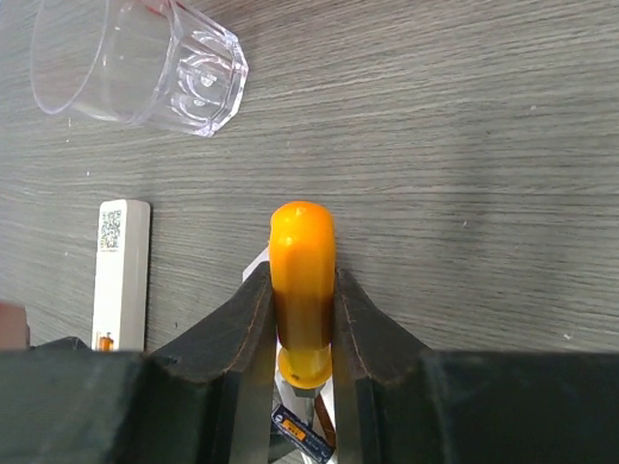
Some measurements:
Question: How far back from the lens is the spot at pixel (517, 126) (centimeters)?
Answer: Looks like 17.1cm.

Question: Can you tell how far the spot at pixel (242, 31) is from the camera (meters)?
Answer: 0.273m, roughly.

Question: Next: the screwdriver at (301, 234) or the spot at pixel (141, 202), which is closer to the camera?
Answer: The screwdriver at (301, 234) is in front.

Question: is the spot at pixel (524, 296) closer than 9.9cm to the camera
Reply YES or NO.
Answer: NO

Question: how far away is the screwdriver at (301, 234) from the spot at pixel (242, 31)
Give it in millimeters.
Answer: They're about 210mm apart.

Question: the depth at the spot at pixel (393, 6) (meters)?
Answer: The camera is 0.208m from the spot at pixel (393, 6).

